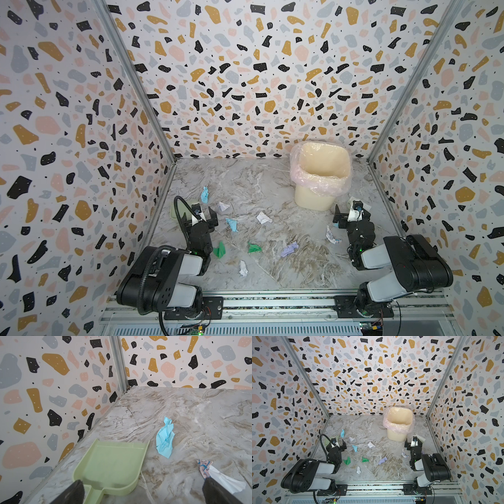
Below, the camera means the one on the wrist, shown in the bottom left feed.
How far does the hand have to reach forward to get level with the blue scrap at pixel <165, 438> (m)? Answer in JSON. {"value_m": 0.151}
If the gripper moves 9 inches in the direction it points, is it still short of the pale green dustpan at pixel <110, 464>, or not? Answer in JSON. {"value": false}
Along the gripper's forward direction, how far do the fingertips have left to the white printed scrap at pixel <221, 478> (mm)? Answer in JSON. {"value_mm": 67}
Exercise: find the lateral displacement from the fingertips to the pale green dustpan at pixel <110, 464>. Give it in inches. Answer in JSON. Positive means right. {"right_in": -2.5}
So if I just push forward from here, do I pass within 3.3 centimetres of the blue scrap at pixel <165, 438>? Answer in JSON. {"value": false}
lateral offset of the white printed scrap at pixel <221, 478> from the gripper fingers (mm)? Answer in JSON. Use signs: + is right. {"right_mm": 124}
